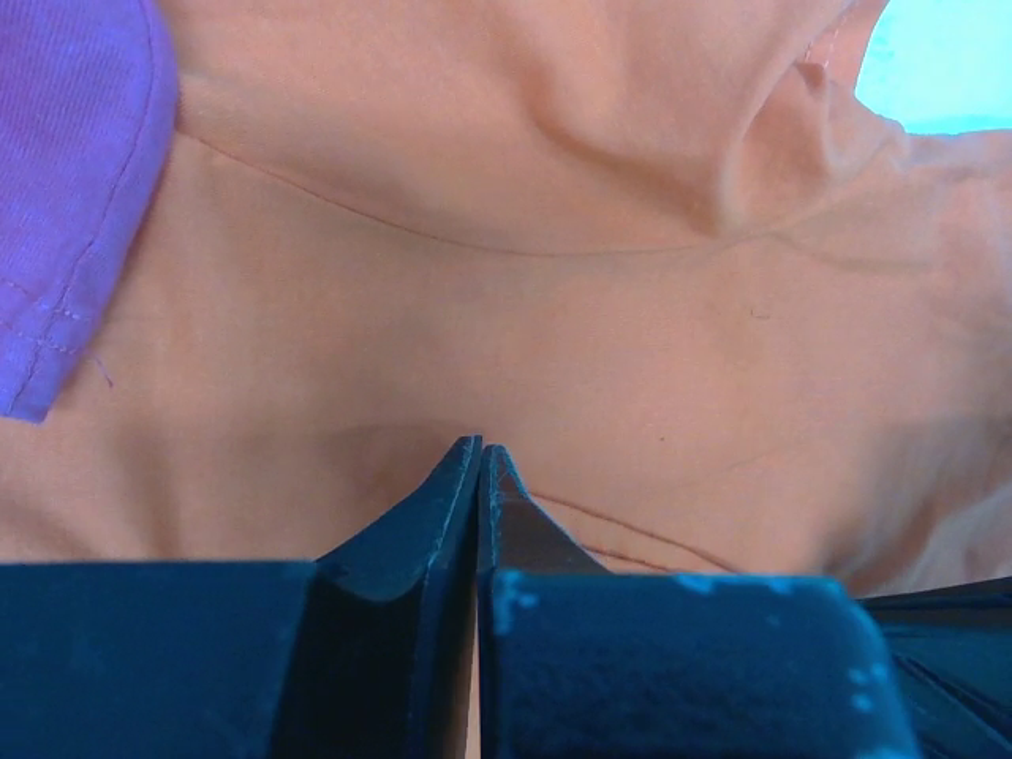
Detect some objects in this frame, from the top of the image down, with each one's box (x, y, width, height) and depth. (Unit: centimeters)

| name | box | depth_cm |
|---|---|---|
| purple cloth | [0, 0, 177, 422] | 9.8 |
| orange cloth | [0, 0, 1012, 593] | 17.3 |

